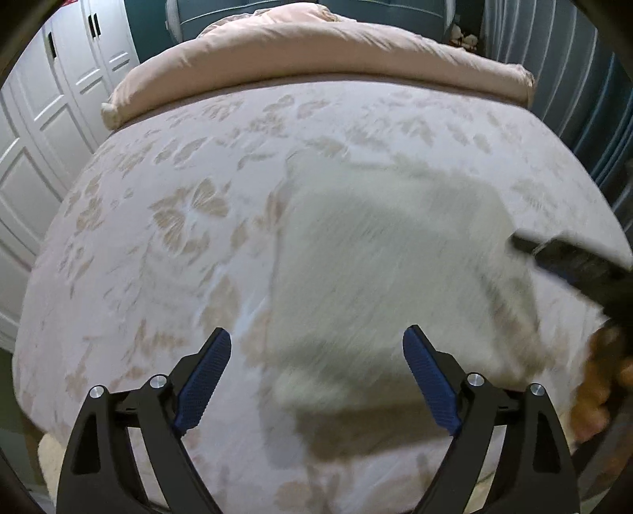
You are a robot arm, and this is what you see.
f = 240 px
Estimate the true distance between point (x=403, y=76) and point (x=506, y=125). (in cm)
~35.9 cm

Depth reading at point (x=403, y=76) (cm)?
~57.7 cm

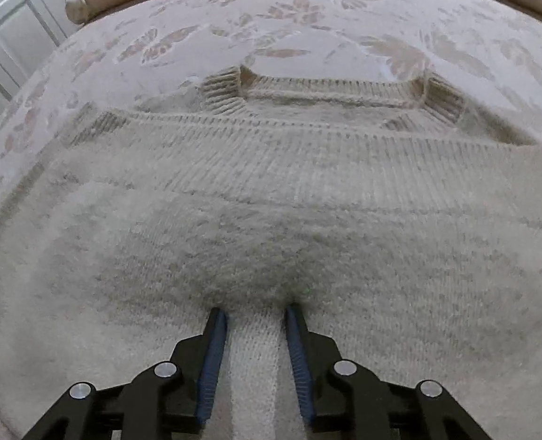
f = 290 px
Estimate the true distance between point (x=21, y=188) and point (x=215, y=97). (in cm)
~18.7 cm

Depth reading at point (x=21, y=188) (cm)?
~18.3 cm

